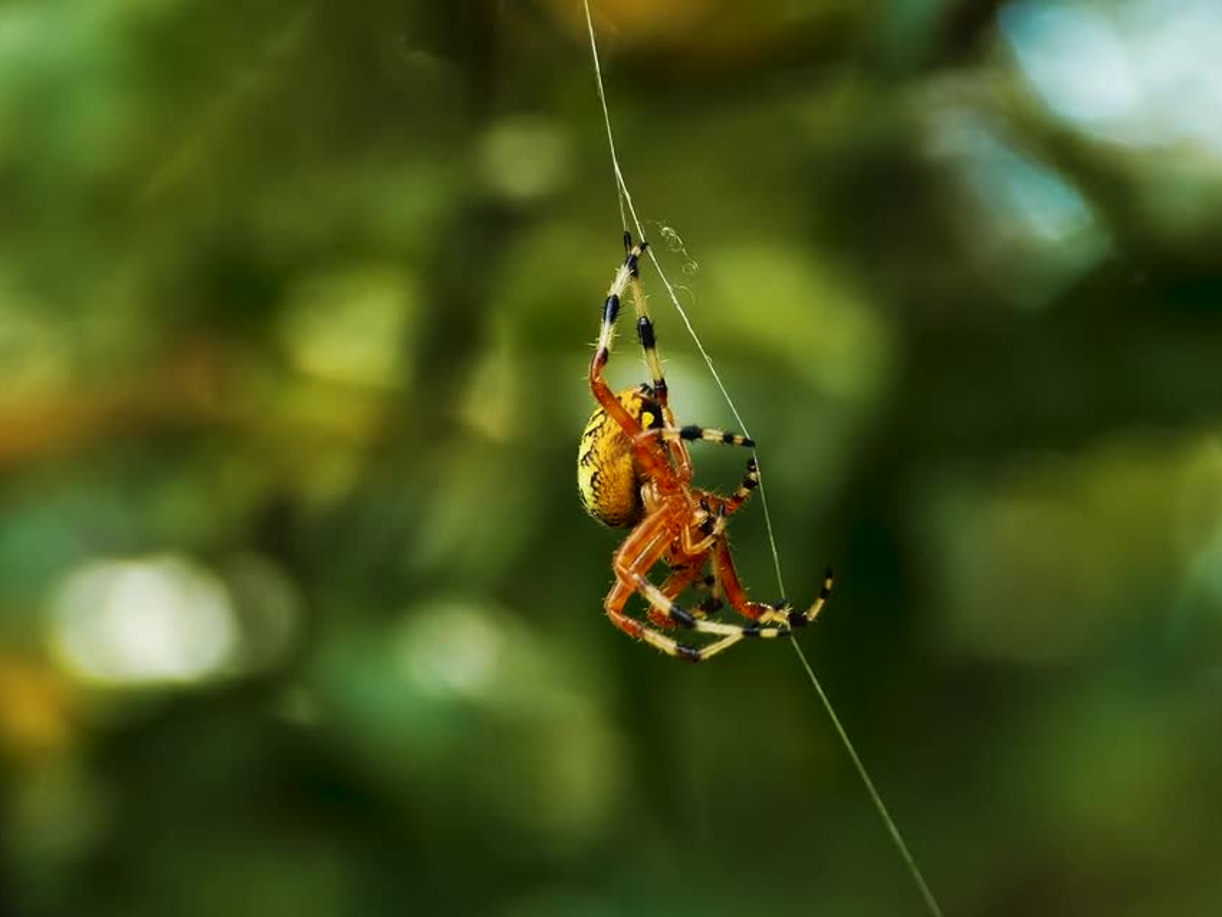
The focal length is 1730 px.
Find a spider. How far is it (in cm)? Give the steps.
Location: (664, 503)
Edge pixels: (627, 230), (716, 650)
Size in the image = sqrt((716 - 627)^2 + (650 - 230)^2) = 429 px
Physical size: about 3.1 cm
Distance = focal length * physical size / size in the image = 1730 * 3.1 / 429 = 12.5 cm
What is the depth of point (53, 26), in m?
0.114
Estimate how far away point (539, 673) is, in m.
0.144
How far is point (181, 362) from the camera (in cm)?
14.6
